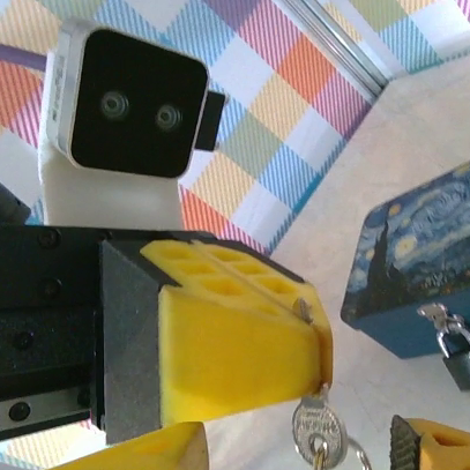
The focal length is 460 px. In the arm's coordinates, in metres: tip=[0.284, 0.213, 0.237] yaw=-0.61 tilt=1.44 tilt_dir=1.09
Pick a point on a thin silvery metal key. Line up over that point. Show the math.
Thin silvery metal key: pixel (316, 423)
Where the gripper would land: below the image
Gap right in the image ≈ -0.004 m
Gap up in the image ≈ 0.012 m
Image right, in the arm's axes = (cos(yaw), sin(yaw)) = (cos(-0.61), sin(-0.61)) = (0.820, -0.573)
Image up, in the arm's axes = (-sin(yaw), cos(yaw)) = (0.573, 0.820)
Move = gap right * image right + gap up * image up = -0.004 * (0.820, -0.573) + 0.012 * (0.573, 0.820) = (0.004, 0.012) m
Goal = tip + move = (0.284, 0.213) + (0.004, 0.012) = (0.288, 0.225) m
Distance to move = sqrt(0.004^2 + 0.012^2) = 0.013 m
Lined up before moving (within 0.02 m)? 0.013 < 0.02, so yes
